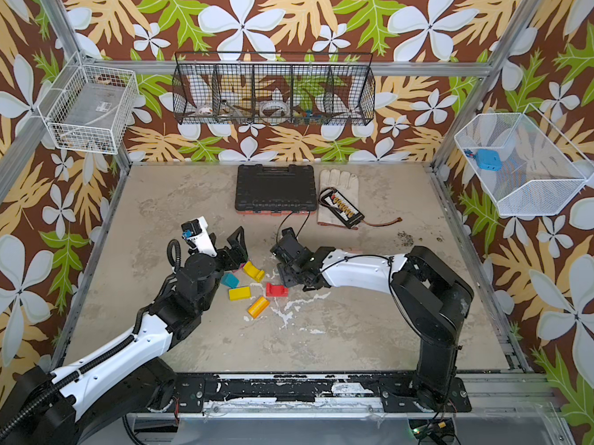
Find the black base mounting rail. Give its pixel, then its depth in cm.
(188, 393), 75.0 cm
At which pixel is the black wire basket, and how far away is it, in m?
(229, 88), 0.994 m
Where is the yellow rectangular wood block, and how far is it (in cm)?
(244, 293), 90.6 cm
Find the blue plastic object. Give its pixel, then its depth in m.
(487, 159), 0.875 m
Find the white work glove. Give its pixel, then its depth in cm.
(347, 184), 114.9 cm
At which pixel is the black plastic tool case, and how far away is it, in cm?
(291, 188), 110.3 cm
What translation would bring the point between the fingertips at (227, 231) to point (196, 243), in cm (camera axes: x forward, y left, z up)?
-11.0, 5.3, -1.3
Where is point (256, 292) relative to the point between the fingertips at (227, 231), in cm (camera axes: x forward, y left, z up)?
11.4, -6.9, -18.2
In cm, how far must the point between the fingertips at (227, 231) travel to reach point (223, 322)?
26.0
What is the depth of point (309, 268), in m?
0.680
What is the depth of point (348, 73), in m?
0.947
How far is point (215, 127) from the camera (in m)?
1.145
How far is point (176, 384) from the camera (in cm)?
69.6
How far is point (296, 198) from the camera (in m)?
1.076
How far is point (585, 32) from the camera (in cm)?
68.5
